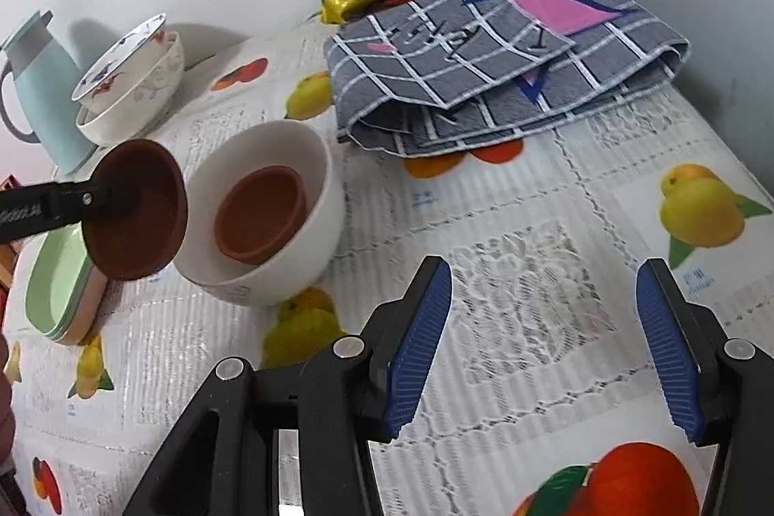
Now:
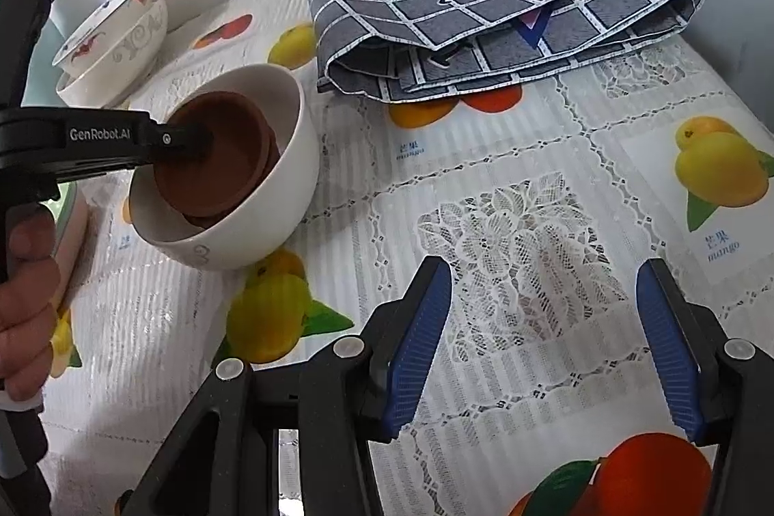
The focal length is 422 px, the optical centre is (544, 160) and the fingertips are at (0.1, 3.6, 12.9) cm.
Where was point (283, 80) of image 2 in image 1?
[311, 139]
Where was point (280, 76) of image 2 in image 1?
[308, 135]
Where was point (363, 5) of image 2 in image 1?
[376, 62]
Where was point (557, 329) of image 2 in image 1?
[556, 355]
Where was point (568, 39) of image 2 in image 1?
[565, 94]
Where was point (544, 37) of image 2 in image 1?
[543, 92]
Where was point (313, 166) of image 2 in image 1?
[338, 213]
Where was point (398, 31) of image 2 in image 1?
[411, 91]
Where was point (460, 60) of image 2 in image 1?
[467, 116]
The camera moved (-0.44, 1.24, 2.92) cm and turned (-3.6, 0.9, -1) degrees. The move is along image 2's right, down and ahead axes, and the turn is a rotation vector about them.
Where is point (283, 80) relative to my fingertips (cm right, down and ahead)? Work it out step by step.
Match in image 1: (311, 139)
Lens distortion: too large to triangulate
Estimated depth ≈ 19.3 cm
Right of the camera ≈ -14.1 cm
Down from the camera ≈ -4.3 cm
From the fingertips = (right, down, depth) - fingertips = (-14.1, -4.3, 19.3) - (0.1, 3.6, 12.9) = (-14.2, -7.9, 6.4) cm
If I closed now, would that point be between the fingertips? no
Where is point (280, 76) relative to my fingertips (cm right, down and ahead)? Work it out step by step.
Match in image 1: (308, 135)
Lens distortion: too large to triangulate
Estimated depth ≈ 19.4 cm
Right of the camera ≈ -14.4 cm
Down from the camera ≈ -4.5 cm
From the fingertips = (right, down, depth) - fingertips = (-14.4, -4.5, 19.4) - (0.1, 3.6, 12.9) = (-14.5, -8.1, 6.5) cm
If I closed now, would that point be between the fingertips? no
